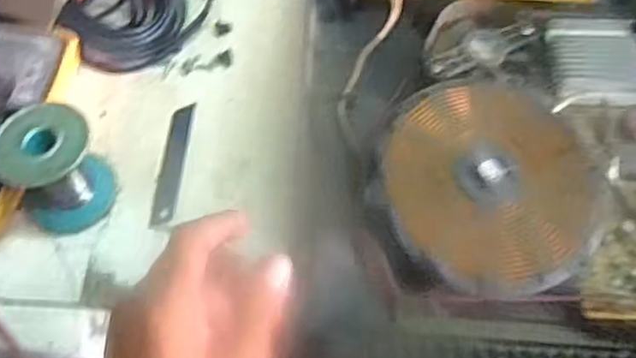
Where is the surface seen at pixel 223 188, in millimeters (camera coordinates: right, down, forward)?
(-68, 5, 476)

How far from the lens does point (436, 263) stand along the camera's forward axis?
417mm

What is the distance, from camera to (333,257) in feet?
1.459

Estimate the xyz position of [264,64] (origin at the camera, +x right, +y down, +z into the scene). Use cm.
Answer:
(-4.3, -9.2, 52.1)

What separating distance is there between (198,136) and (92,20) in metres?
0.135

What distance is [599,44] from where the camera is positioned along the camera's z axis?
0.496 m

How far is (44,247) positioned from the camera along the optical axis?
445 mm

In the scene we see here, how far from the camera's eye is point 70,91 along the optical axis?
0.496m

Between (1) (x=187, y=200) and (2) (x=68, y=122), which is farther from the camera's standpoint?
(1) (x=187, y=200)

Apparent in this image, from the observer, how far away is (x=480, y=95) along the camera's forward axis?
0.450 metres

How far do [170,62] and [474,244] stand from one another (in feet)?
0.883

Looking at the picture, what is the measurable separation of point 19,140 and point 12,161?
0.014 metres

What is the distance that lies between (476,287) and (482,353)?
3.6 centimetres

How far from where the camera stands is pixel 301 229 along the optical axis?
0.458 m

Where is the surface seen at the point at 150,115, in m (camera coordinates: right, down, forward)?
(-0.128, -0.049, 0.497)

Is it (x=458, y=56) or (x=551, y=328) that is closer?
(x=551, y=328)

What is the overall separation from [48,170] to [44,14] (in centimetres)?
9.9

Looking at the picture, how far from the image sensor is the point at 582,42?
19.50 inches

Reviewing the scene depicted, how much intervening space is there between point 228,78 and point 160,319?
0.237m

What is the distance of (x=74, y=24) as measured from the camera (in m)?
0.510
